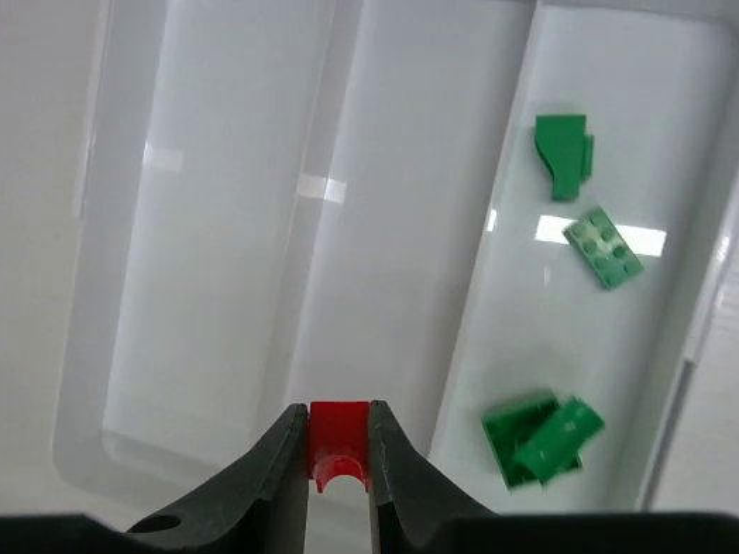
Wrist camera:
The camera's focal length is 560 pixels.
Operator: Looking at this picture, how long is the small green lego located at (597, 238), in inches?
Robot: approximately 1.2in
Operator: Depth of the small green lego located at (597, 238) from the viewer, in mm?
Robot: approximately 228mm
